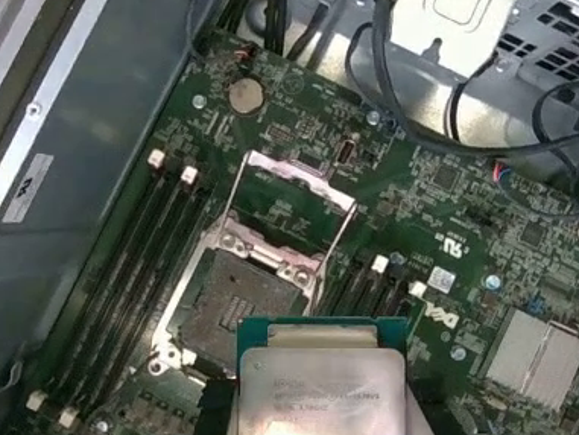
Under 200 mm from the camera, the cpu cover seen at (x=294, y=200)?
No
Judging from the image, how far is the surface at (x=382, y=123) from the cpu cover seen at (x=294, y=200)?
66 mm
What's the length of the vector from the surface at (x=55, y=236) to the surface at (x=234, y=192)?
100 mm
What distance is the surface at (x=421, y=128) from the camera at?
340 mm
